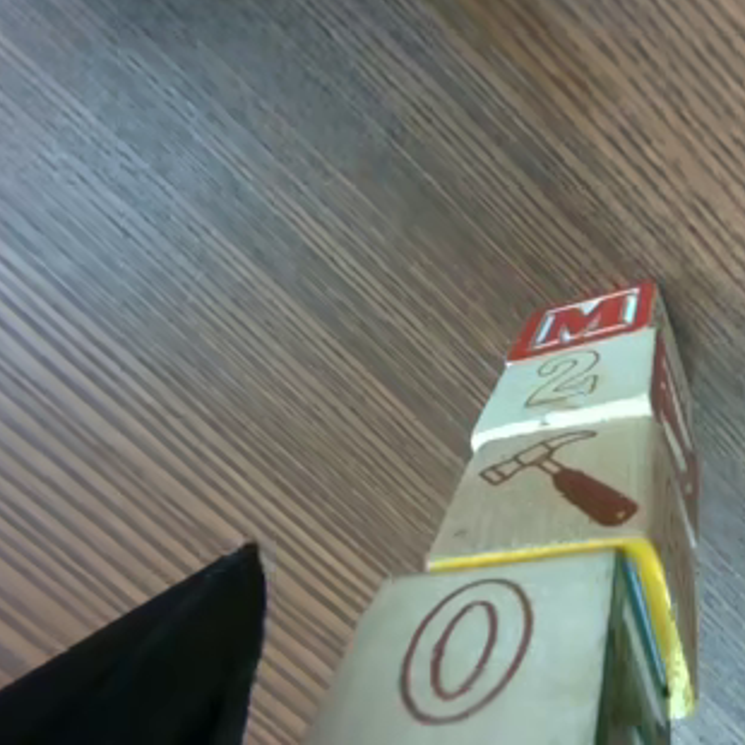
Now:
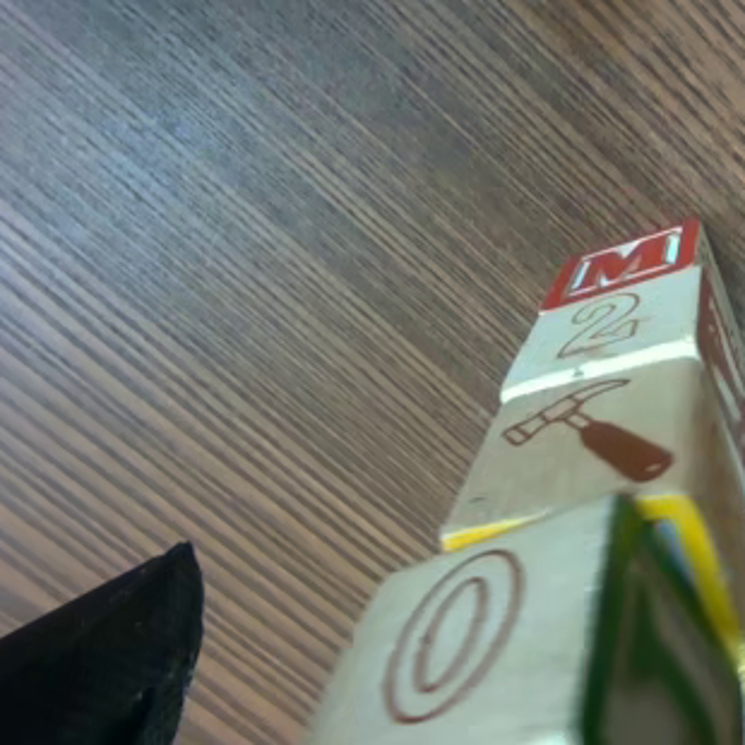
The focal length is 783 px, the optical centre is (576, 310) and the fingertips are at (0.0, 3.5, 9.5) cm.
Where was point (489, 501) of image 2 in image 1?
[471, 535]
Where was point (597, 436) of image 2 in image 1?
[568, 481]
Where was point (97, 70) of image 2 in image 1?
[95, 114]
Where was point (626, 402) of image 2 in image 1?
[592, 452]
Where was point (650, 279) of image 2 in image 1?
[609, 338]
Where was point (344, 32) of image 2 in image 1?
[336, 95]
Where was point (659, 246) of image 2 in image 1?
[618, 305]
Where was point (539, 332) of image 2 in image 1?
[507, 382]
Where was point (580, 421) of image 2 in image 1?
[552, 467]
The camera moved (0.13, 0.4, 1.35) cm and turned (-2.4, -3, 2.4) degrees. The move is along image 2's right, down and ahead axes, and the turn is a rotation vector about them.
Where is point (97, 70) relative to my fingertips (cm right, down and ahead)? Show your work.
Same point in image 1: (95, 114)
Lens distortion: small
Without the rotation = (95, 114) rotated by (2.4, 3, -2.4) degrees = (137, 104)
Disparity in x = 137 - 97 = 40 px
Pixels from centre = 137 - 576 = -439 px
Depth = (focal length * move right - pixels from centre * move ahead) / disparity = (783 * 0.13 - (-439) * 1.35) / 40 = (101.79 - (-592.65)) / 40 = 694.44 / 40 = 17.4 cm
Right of the camera ≈ -10.8 cm
Down from the camera ≈ -5.4 cm
Offset = (right, down, depth) - fingertips = (-10.8, -5.4, 17.4) - (0.0, 3.5, 9.5) = (-10.8, -8.9, 7.9) cm
Between the fingers? no
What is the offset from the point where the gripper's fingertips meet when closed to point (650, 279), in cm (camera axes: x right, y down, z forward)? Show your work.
Same point in image 1: (609, 338)
Lens distortion: small
Without the rotation = (609, 338) rotated by (2.4, 3, -2.4) degrees = (651, 303)
Disparity in y = 303 - 279 = 24 px
Pixels from centre = 303 - 310 = -7 px
Depth = (focal length * move down - pixels from centre * move ahead) / disparity = (783 * 0.4 - (-7) * 1.35) / 24 = (313.2 - (-9.45)) / 24 = 322.65 / 24 = 13.4 cm
Right of the camera = (x - centre x) * depth / focal length = (650 - 576) * 13.4 / 783 = 1.3 cm
Down from the camera = (y - centre y) * depth / focal length = (279 - 310) * 13.4 / 783 = -0.5 cm
Offset = (right, down, depth) - fingertips = (1.3, -0.5, 13.4) - (0.0, 3.5, 9.5) = (1.3, -4.0, 3.9) cm
Between the fingers? no
